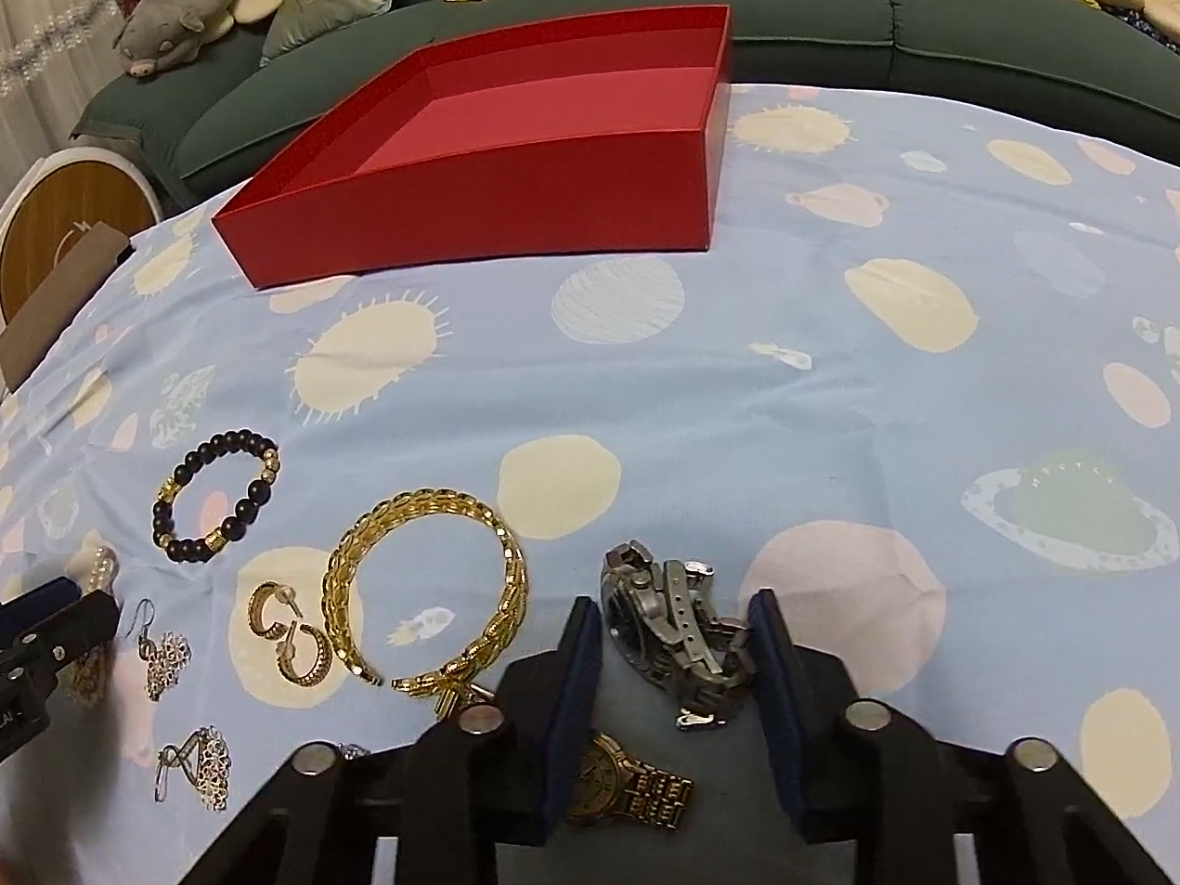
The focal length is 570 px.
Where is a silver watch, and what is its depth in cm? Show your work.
Pixel: (676, 635)
Edges: (626, 659), (715, 610)
Apparent size = √((715 − 626)² + (659 − 610)²) = 102 px
True size ≈ 2.2 cm
Distance from the camera = focal length × true size / apparent size = 570 × 2.2 / 102 = 12.3 cm
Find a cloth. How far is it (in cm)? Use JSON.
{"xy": [1089, 435], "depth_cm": 14.3}
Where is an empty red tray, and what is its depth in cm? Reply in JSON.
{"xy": [504, 194], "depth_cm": 18.9}
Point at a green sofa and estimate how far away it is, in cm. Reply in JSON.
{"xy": [810, 36], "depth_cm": 62.6}
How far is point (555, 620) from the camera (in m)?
0.130
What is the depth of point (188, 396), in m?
0.196
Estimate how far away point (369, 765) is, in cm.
6.8
